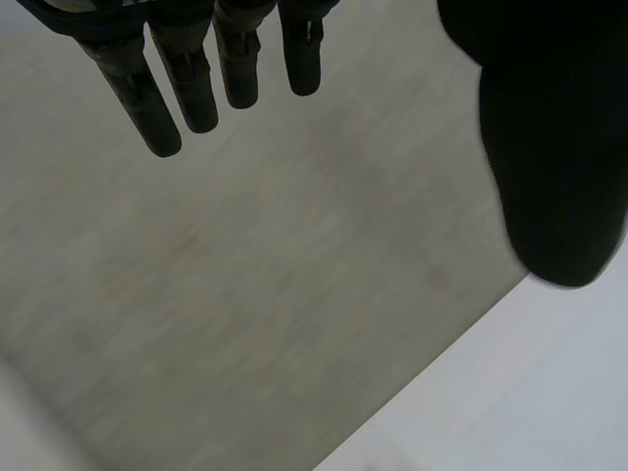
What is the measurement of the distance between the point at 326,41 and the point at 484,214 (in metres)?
0.400

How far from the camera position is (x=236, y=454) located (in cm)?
58.7

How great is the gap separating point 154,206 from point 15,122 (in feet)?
0.734

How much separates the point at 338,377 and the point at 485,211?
38.2 centimetres

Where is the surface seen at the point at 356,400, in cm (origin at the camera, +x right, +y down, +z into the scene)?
(6.8, 26.3, 62.4)

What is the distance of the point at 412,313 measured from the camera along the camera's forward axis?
25.46 inches

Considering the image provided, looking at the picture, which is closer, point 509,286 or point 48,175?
point 48,175

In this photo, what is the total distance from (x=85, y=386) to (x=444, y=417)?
1.657ft

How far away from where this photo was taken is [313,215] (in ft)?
2.037

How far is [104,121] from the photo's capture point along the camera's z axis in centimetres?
56.7

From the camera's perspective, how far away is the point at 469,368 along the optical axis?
1.831 ft

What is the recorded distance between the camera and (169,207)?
580mm

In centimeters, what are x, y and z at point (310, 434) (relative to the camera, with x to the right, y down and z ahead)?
(-0.7, 31.0, 60.9)

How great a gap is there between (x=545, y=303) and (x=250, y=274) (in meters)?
0.447

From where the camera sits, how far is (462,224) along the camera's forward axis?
66.9 cm

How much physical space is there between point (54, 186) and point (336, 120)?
436mm

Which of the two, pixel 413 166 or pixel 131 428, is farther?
pixel 413 166

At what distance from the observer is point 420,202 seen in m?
0.656

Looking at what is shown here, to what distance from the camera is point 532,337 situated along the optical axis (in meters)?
0.525

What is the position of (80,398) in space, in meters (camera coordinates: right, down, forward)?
(-0.337, 0.231, 0.550)

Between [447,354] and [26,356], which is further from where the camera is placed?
[447,354]
